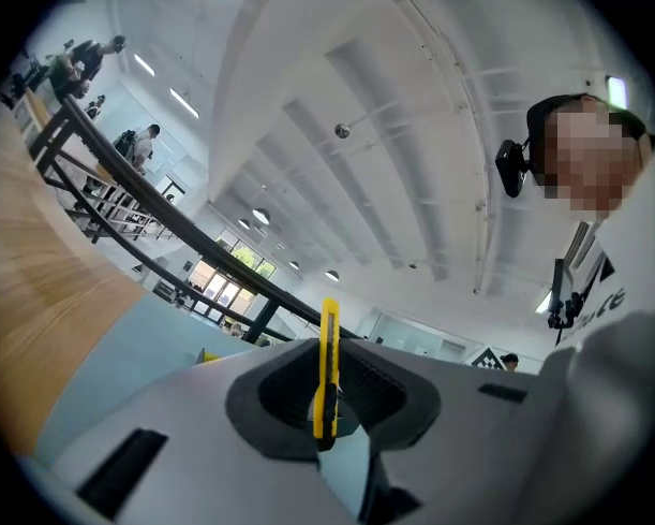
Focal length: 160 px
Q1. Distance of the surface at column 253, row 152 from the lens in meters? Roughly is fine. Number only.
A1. 3.9

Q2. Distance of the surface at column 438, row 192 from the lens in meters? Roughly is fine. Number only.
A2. 2.4

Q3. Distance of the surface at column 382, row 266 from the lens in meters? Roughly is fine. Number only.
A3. 5.9

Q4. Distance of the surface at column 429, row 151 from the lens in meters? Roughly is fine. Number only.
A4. 1.9

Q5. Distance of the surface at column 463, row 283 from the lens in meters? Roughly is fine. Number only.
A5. 3.7

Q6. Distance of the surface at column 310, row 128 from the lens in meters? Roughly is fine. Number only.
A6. 2.8

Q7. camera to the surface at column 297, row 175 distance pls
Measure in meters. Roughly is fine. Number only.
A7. 4.1

